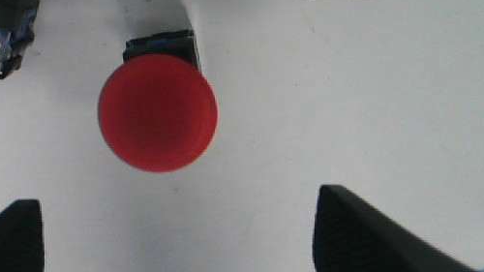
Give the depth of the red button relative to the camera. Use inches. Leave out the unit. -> 6
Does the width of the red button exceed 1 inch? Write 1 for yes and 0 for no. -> 1
